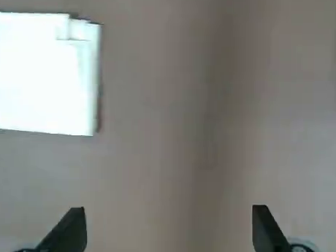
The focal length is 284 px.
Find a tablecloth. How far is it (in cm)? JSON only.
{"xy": [21, 71], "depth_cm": 62.9}
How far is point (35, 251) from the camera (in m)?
0.10
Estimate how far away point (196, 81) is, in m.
0.61
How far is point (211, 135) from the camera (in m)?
0.62
